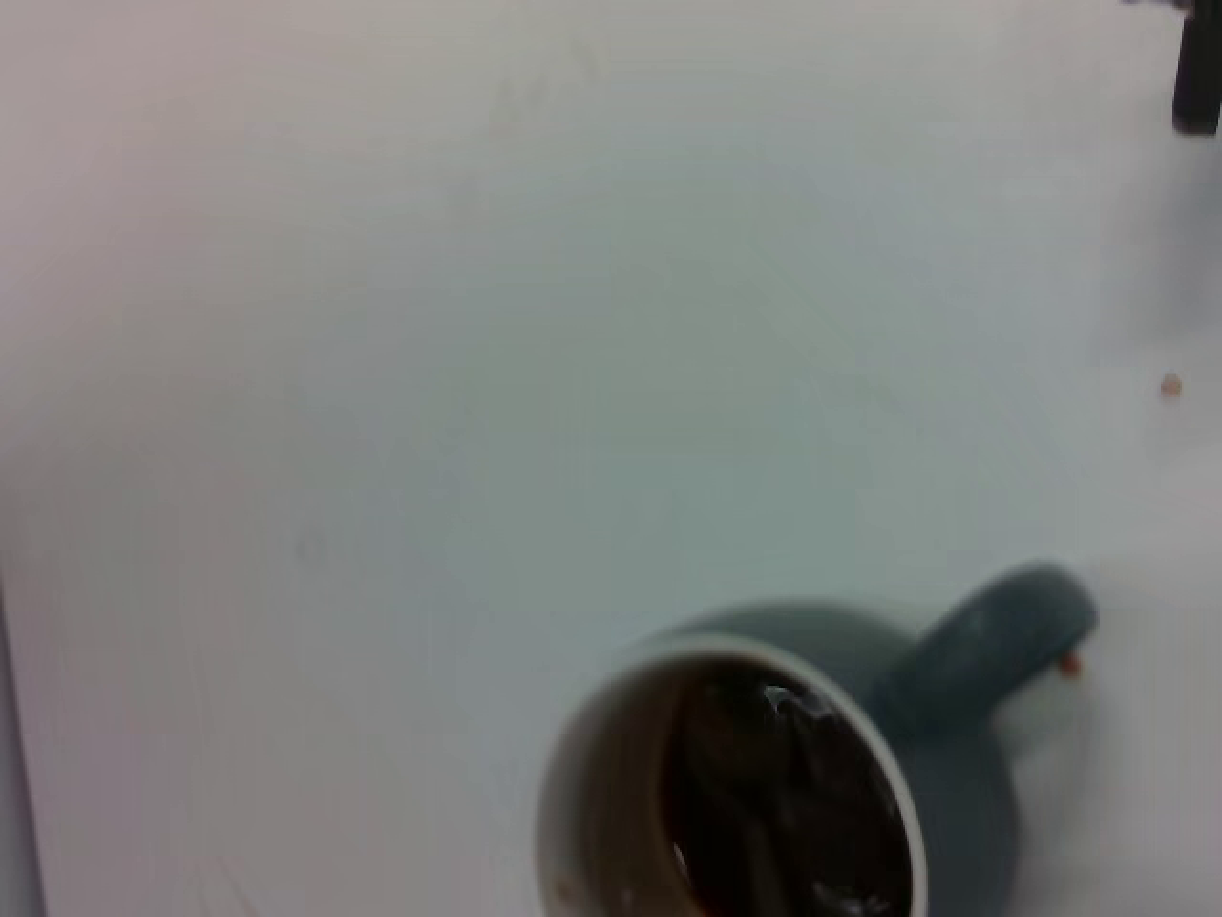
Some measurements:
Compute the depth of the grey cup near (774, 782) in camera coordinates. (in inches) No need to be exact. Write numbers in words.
eleven inches

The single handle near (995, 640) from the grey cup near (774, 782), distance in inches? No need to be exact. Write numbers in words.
four inches

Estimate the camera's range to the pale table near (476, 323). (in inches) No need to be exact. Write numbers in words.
fourteen inches

